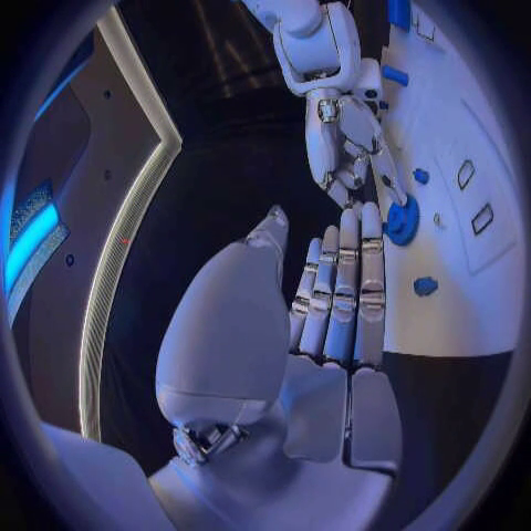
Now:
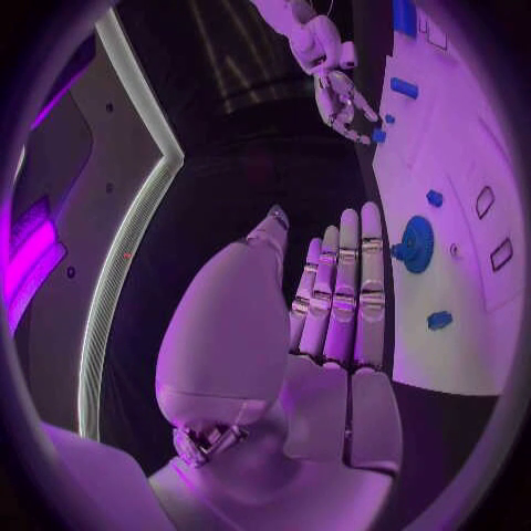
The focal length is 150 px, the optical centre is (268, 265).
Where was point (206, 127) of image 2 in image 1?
[205, 113]
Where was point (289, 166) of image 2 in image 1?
[287, 152]
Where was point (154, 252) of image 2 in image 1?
[152, 237]
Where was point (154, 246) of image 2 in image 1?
[152, 231]
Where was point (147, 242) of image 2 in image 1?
[146, 228]
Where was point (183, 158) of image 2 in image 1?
[181, 143]
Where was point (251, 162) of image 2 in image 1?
[250, 147]
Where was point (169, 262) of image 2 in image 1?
[168, 246]
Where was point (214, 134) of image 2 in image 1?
[212, 119]
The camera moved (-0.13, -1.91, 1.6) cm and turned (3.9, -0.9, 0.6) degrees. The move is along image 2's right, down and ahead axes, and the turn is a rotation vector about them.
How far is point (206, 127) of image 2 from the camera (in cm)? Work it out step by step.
Match in image 1: (205, 113)
Lens distortion: too large to triangulate
Depth ≈ 108.7 cm
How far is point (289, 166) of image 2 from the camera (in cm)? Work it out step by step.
Match in image 1: (287, 152)
Lens distortion: too large to triangulate
Depth ≈ 87.3 cm
